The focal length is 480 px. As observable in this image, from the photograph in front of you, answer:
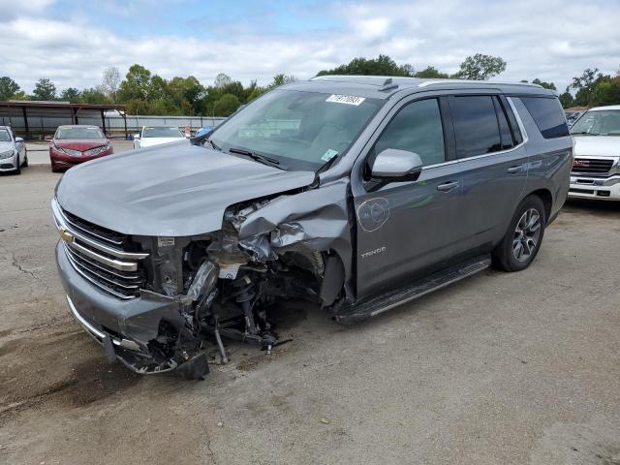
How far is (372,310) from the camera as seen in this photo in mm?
3730

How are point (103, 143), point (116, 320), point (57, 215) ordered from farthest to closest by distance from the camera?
point (103, 143), point (57, 215), point (116, 320)

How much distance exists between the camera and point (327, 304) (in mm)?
3539

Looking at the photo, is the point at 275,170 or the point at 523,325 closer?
the point at 275,170

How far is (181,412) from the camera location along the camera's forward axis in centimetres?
293

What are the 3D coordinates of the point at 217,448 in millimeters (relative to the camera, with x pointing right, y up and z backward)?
(-505, -1177, -2623)

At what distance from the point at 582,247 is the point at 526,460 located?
4.83 meters

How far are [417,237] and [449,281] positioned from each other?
764mm

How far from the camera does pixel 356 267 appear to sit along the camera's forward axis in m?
3.49

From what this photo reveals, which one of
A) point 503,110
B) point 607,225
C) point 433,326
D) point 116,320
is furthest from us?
point 607,225

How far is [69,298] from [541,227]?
4.88 metres

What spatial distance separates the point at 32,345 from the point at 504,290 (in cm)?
431

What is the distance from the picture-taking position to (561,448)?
8.78 ft

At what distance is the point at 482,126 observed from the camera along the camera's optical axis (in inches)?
179

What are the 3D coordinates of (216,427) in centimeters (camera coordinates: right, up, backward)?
(-54, -113, -279)

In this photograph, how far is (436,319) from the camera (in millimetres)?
4250

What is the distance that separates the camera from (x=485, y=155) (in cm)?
449

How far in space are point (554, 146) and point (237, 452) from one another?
469cm

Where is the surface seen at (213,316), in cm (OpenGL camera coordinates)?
(-67, -58, -334)

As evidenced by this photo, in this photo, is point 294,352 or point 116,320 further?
point 294,352

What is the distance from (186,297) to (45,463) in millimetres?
1102

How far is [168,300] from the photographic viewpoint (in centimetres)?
274
